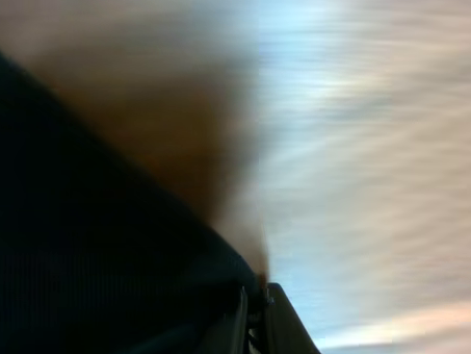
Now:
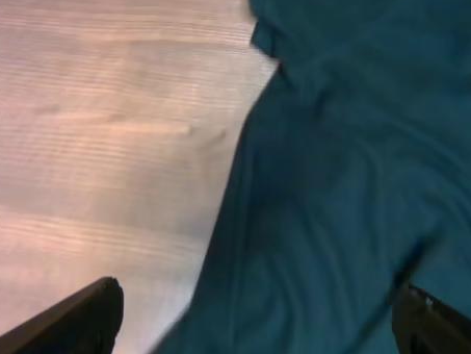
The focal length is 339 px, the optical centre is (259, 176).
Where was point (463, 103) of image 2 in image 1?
out of view
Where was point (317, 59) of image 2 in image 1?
out of view
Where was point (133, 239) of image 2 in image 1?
out of view
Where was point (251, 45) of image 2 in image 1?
out of view
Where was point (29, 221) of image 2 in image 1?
out of view
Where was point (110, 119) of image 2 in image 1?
out of view
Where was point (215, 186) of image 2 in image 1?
out of view
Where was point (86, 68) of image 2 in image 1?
out of view
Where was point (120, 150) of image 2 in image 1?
out of view
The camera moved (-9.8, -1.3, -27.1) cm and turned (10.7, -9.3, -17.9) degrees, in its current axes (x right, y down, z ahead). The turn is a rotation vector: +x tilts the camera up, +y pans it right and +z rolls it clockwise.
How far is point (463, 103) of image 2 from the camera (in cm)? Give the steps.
Match in image 1: out of view, so can't triangulate
Estimated depth ≈ 34.4 cm
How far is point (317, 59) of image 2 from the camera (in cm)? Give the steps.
Match in image 1: out of view, so can't triangulate
Estimated depth ≈ 34.8 cm
